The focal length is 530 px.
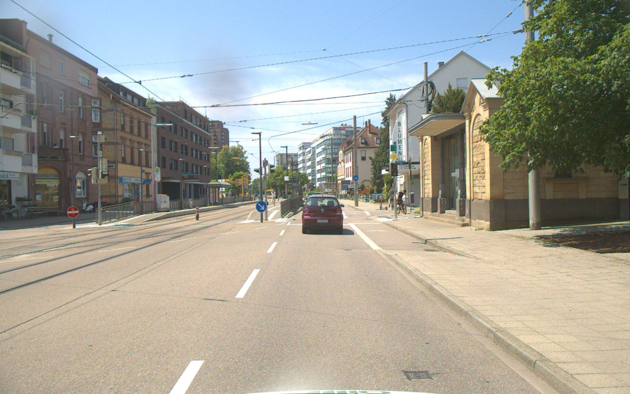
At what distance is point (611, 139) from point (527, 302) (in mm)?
8537

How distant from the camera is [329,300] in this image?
7.47m

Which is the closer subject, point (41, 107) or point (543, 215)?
point (543, 215)

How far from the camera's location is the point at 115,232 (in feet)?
76.9

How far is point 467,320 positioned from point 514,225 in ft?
42.2

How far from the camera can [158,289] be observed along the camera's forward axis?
28.1ft

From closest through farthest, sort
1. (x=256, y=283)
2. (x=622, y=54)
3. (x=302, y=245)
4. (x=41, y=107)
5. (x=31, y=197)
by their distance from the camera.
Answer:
1. (x=256, y=283)
2. (x=622, y=54)
3. (x=302, y=245)
4. (x=31, y=197)
5. (x=41, y=107)

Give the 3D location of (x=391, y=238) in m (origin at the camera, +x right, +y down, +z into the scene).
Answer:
(2.42, 1.45, 18.05)

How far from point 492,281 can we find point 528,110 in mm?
5646

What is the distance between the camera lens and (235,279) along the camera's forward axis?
916cm

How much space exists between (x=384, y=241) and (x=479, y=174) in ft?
19.1

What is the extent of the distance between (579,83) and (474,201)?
929cm

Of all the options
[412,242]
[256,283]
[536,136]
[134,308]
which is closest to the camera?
[134,308]

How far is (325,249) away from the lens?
14262 millimetres

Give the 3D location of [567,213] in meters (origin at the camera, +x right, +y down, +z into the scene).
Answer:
(8.82, 0.66, 18.87)

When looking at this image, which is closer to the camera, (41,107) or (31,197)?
(31,197)

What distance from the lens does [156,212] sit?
40.5 meters

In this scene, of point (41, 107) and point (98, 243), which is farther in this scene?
point (41, 107)

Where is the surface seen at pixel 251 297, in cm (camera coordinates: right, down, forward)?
(-98, 141, 756)

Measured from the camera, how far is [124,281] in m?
9.38

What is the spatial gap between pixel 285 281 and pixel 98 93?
60.2m

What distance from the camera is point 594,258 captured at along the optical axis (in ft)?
34.4

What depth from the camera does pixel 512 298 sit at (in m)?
7.11
